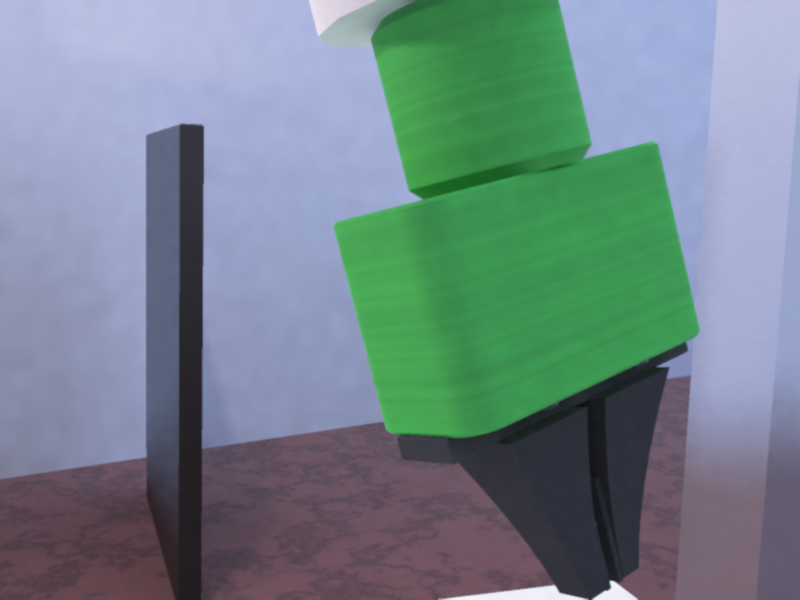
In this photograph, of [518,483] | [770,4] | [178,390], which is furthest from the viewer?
[178,390]

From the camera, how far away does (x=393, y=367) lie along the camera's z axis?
0.734 ft

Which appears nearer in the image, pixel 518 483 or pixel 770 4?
pixel 518 483

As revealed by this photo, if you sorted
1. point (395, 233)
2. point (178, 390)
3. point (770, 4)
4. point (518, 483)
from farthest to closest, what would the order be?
point (178, 390) → point (770, 4) → point (518, 483) → point (395, 233)

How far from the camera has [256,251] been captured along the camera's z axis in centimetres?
334.6

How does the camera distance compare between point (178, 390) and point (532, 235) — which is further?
point (178, 390)

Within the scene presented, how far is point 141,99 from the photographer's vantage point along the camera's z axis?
9.988 ft

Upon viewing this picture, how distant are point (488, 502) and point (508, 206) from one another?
2.725 m

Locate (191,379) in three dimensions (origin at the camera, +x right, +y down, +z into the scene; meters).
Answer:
(-0.434, 0.165, 2.031)

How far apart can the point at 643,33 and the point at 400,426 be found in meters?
4.440

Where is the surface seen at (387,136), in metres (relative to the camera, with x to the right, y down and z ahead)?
(-0.046, -0.605, 3.609)

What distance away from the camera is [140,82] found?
9.961 feet

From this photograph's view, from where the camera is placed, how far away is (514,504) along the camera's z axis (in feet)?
0.783

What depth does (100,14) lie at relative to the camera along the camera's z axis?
2.938 meters

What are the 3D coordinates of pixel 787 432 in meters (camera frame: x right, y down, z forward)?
(0.492, 0.168, 1.240)

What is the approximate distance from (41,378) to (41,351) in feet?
0.273

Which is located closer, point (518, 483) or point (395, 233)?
point (395, 233)

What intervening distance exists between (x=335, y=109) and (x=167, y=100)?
2.065 ft

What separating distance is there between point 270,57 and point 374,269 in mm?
3203

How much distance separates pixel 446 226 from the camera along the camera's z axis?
0.678ft

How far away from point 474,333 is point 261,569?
7.352 feet

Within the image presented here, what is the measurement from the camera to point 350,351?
362.8 centimetres

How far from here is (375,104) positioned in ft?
11.681
